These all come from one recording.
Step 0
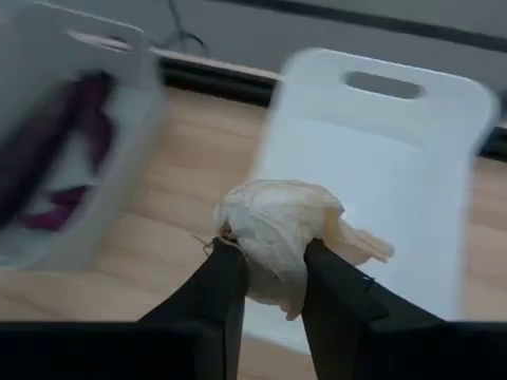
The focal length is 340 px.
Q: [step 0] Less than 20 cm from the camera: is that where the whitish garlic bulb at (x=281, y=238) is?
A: yes
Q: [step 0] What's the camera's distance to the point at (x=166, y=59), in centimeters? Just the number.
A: 33.4
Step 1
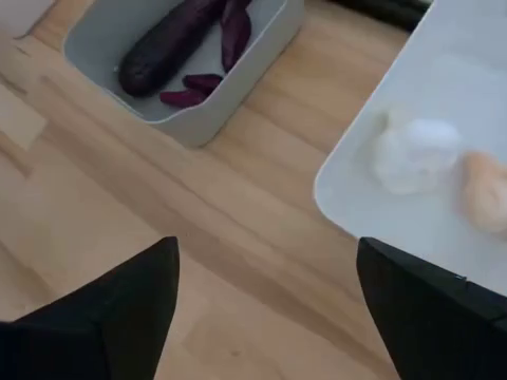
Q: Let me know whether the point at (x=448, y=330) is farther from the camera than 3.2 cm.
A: yes
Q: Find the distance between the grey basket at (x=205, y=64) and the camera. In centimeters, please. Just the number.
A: 34.0
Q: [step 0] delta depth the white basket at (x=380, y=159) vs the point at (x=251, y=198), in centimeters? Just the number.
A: 19.5
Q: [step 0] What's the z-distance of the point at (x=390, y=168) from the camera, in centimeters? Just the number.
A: 29.3
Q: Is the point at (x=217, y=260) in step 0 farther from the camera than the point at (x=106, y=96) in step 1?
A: no
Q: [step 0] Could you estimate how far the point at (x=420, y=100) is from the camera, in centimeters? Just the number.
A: 25.4
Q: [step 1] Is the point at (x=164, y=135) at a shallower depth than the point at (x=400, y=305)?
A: no
